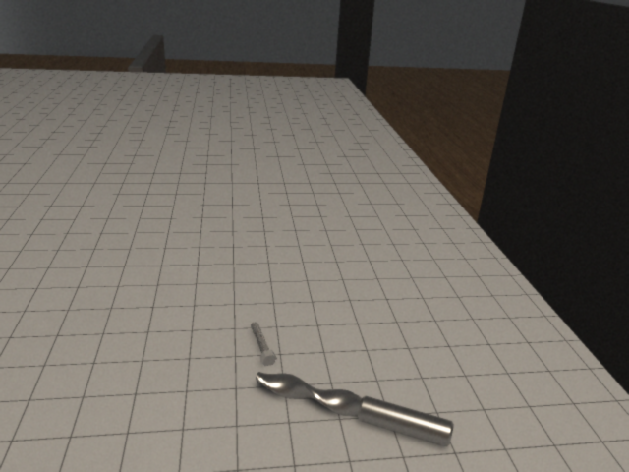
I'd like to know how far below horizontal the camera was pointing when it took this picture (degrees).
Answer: 28
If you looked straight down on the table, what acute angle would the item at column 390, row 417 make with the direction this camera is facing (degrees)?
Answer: 72
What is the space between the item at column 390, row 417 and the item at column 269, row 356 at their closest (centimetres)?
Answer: 1
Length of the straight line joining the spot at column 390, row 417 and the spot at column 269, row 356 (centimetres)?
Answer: 7
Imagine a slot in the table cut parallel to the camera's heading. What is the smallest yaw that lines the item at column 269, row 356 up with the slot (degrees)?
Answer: 22
